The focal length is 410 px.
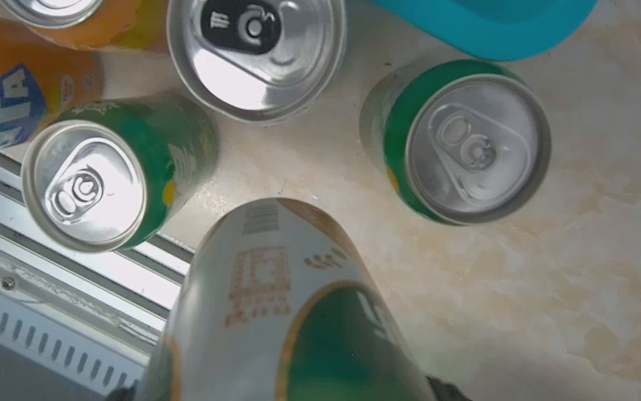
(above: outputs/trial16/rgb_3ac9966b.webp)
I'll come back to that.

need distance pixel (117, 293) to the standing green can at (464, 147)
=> Straight-line distance, pixel (117, 293) to the standing green can at (464, 147): 26.6 cm.
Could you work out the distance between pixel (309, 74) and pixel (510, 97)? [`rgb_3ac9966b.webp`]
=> The straight-line distance between pixel (309, 74) and pixel (510, 97) is 8.2 cm.
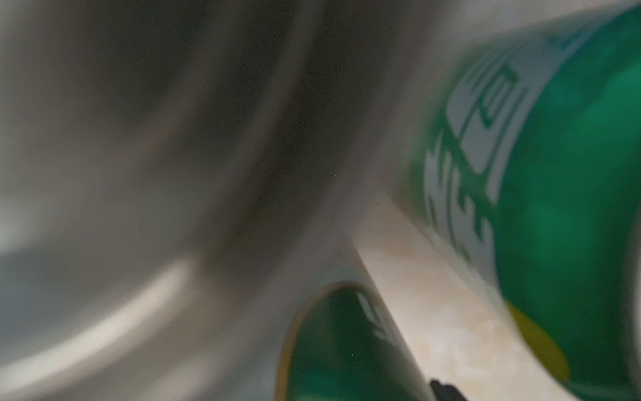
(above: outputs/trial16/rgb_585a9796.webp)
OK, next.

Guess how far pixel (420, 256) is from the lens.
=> Along the camera's viewing axis, pixel (420, 256) is 16.9 cm out.
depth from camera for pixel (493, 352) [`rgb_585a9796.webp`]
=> Measured from the camera, pixel (493, 352) is 18.2 cm away.
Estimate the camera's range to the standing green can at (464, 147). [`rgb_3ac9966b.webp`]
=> The estimated depth of the standing green can at (464, 147) from the camera is 16.1 cm.
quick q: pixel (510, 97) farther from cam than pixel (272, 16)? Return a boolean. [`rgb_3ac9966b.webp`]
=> True
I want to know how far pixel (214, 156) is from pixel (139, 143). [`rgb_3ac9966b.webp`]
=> A straight line from pixel (214, 156) to pixel (139, 143) would be 9.8 cm long.
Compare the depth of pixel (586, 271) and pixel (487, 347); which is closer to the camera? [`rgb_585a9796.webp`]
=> Checking pixel (586, 271) against pixel (487, 347), the one with less depth is pixel (586, 271).
